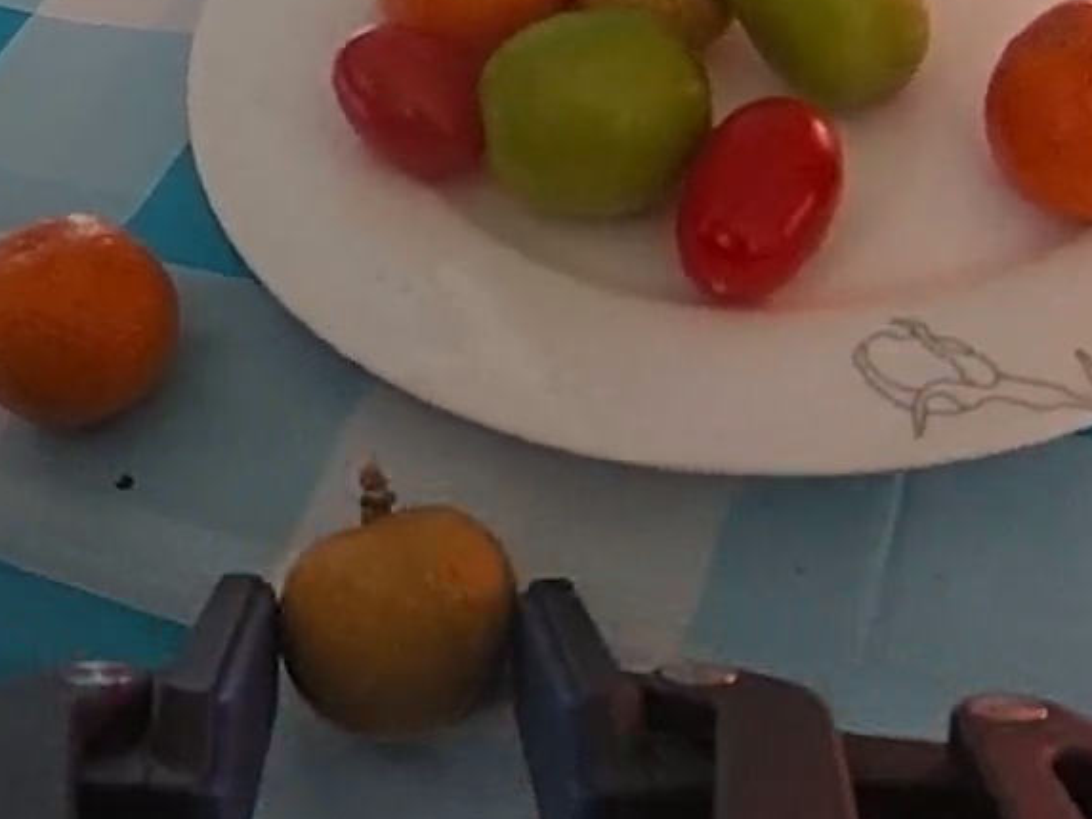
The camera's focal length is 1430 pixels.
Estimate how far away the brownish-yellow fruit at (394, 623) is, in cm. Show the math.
Physical size ≈ 2.5 cm
Opposite edges: (326, 718), (472, 517)
Size in the image = √((472 − 326)² + (718 − 517)²) = 248 px
Distance from the camera = focal length × physical size / size in the image = 1430 × 2.5 / 248 = 14.4 cm
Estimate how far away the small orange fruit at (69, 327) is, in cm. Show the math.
Physical size ≈ 3.1 cm
Opposite edges: (46, 221), (92, 427)
Size in the image = √((92 − 46)² + (427 − 221)²) = 211 px
Distance from the camera = focal length × physical size / size in the image = 1430 × 3.1 / 211 = 21.0 cm
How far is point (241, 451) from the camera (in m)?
0.20
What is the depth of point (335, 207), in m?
0.21
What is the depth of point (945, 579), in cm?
16.2
